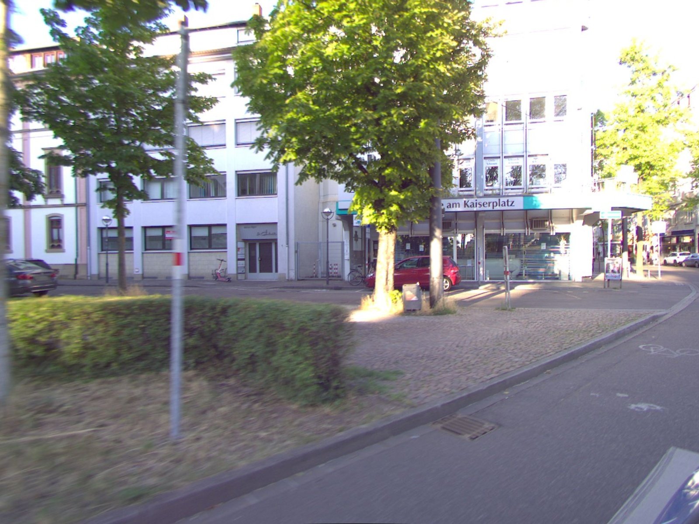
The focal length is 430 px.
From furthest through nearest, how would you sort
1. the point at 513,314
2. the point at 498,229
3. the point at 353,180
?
1. the point at 498,229
2. the point at 353,180
3. the point at 513,314

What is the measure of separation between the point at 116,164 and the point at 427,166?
850cm

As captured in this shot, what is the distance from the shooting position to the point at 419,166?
10.2m

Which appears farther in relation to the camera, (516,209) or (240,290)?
(516,209)

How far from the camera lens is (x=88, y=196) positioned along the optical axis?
2737cm

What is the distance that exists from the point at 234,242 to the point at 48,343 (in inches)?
817

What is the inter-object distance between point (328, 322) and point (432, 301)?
3066mm

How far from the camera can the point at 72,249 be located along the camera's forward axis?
91.4 ft

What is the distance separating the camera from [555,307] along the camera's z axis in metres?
11.7

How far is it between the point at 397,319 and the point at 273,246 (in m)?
17.0

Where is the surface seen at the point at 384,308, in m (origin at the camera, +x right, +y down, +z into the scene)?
(0.92, 1.19, 11.42)

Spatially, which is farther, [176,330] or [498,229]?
[498,229]

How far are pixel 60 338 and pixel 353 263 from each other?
1990 centimetres

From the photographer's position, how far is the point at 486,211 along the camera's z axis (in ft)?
66.0

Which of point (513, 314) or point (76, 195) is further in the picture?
point (76, 195)

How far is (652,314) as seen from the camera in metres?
9.51

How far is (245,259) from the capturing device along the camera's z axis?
25.9 metres

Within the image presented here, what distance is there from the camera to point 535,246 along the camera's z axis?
25.1 meters

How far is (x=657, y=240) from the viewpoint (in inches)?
2112

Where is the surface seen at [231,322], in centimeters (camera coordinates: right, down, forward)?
(-134, 66, 499)

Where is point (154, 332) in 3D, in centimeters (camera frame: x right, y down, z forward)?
(-217, 76, 491)

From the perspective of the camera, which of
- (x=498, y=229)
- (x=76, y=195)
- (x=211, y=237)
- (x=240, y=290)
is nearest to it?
(x=240, y=290)

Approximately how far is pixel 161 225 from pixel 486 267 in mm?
19086
